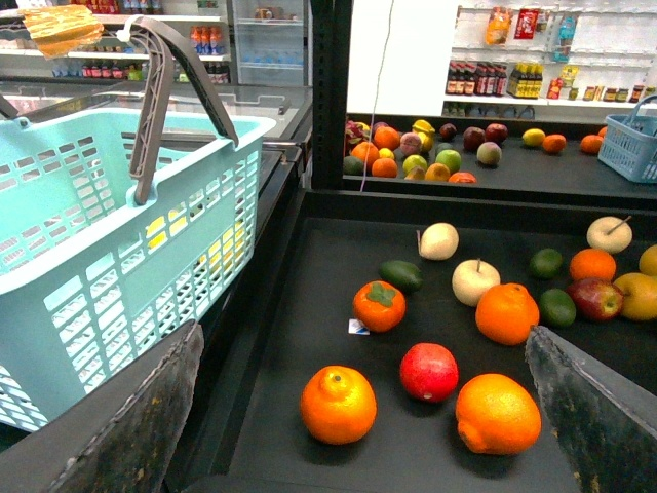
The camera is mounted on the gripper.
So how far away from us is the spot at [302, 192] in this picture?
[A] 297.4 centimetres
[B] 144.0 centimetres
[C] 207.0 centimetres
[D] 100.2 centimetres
D
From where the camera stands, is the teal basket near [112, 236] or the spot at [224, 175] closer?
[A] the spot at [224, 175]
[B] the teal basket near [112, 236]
B
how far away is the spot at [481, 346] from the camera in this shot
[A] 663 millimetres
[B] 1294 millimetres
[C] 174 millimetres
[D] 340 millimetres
A
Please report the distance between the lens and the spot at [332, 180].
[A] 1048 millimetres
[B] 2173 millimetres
A
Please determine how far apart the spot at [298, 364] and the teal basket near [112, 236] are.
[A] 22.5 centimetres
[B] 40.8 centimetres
B
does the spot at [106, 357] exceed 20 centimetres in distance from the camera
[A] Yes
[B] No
A
